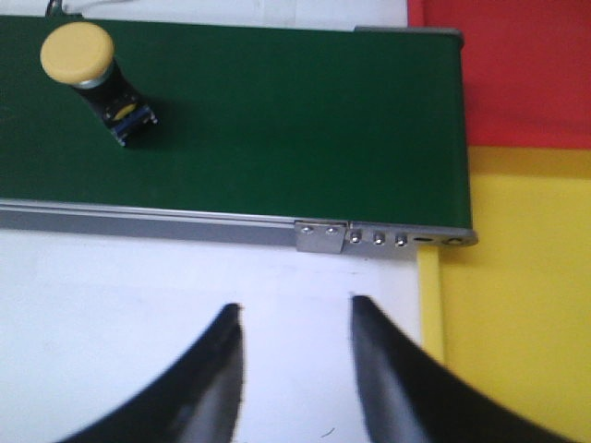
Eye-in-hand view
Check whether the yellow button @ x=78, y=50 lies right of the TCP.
no

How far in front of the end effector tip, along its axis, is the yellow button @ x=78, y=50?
15.1cm

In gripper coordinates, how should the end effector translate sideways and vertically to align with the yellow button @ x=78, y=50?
11.1cm to the left, then 6.6cm up

